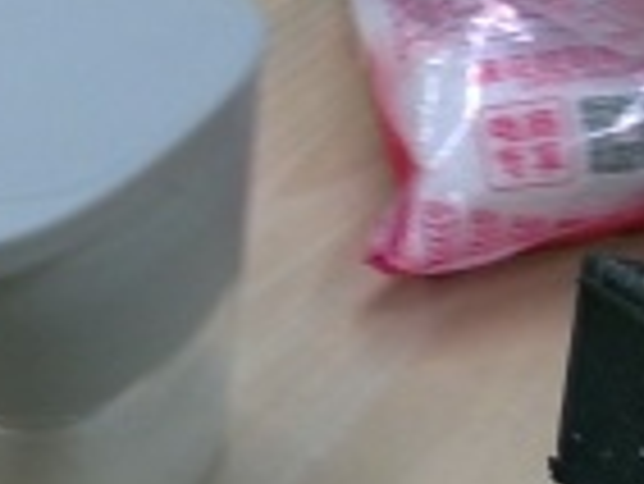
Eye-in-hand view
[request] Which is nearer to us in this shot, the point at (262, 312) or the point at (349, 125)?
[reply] The point at (262, 312)
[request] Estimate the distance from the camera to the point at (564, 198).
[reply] 0.285 m
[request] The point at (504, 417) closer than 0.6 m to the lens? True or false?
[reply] True
